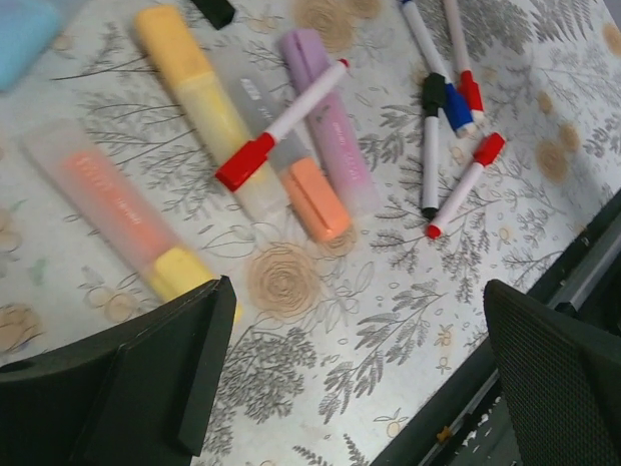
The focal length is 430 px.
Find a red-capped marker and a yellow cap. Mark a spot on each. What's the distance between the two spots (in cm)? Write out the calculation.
Red-capped marker: pixel (281, 120), depth ≈ 22.2 cm
Yellow cap: pixel (179, 273), depth ≈ 18.9 cm
Difference across the image ≈ 8.5 cm
Depth difference = 22.2 - 18.9 = 3.3 cm
Straight-line distance = √(difference across the image² + depth difference²) = √(8.5² + 3.3²) = 9.1 cm
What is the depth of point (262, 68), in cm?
25.2
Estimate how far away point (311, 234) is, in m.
0.244
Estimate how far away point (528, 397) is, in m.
0.108
